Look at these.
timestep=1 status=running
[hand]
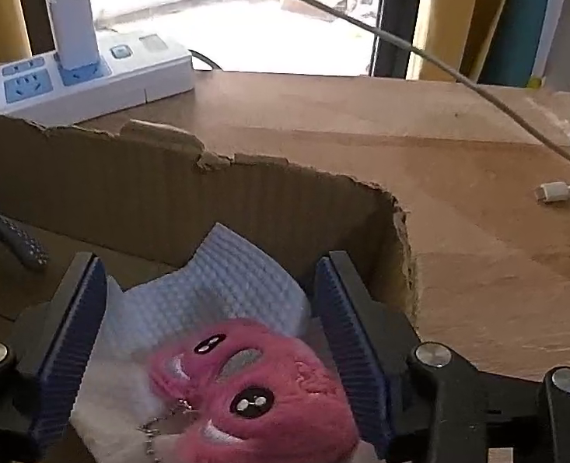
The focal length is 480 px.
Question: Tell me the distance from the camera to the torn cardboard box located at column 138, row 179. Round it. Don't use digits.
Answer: Nineteen centimetres.

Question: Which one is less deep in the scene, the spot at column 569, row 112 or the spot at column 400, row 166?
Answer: The spot at column 400, row 166.

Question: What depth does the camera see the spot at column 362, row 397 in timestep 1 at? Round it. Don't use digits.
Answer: Nine centimetres.

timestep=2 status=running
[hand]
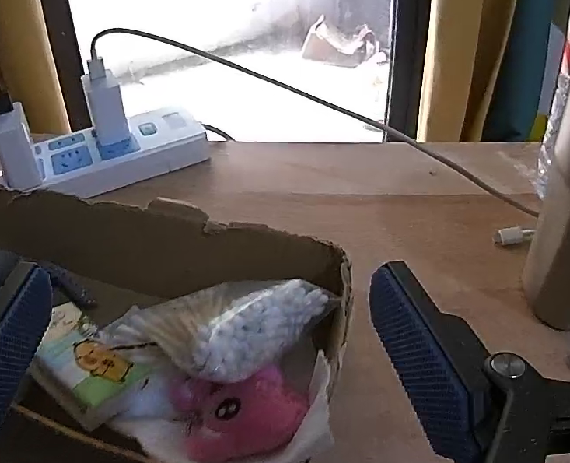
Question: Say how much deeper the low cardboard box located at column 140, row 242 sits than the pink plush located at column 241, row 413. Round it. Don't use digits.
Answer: Eight centimetres.

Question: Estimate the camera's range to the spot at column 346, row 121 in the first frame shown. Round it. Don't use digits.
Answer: Thirty-one centimetres.

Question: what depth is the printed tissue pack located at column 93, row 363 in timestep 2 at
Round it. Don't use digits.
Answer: Twenty-two centimetres.

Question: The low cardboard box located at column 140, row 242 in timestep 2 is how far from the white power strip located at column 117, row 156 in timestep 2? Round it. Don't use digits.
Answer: Thirteen centimetres.

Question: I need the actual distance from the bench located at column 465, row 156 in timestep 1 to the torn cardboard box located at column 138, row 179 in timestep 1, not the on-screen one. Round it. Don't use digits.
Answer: Twenty-one centimetres.

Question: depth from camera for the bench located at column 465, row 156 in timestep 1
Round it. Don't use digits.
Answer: Twenty-nine centimetres.

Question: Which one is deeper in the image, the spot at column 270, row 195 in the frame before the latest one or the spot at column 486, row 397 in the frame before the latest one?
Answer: The spot at column 270, row 195 in the frame before the latest one.

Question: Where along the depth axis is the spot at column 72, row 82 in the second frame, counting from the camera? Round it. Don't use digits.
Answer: Sixty-seven centimetres.

